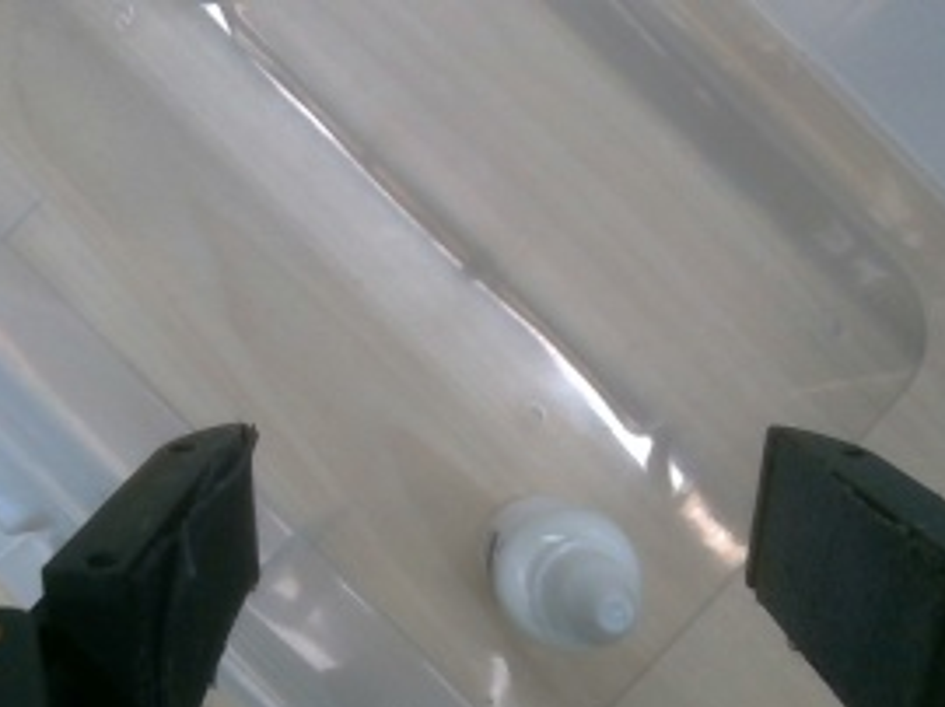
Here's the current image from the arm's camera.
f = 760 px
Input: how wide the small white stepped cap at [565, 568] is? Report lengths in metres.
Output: 0.041 metres.
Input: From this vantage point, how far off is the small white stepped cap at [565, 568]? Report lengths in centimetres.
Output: 19.5 centimetres.
